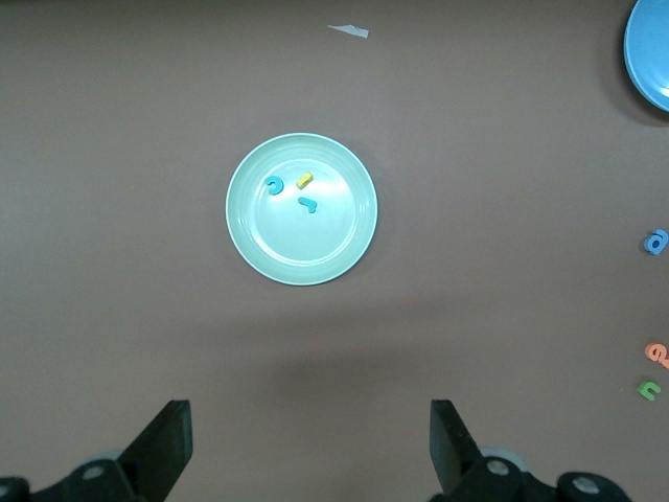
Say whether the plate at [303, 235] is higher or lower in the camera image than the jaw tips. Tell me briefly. The plate at [303, 235] is higher in the camera image.
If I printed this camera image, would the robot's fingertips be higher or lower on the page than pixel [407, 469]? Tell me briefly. The robot's fingertips are higher in the camera image.
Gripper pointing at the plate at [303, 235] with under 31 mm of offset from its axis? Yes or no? No
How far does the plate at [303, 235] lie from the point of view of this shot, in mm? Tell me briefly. Depth: 549 mm.
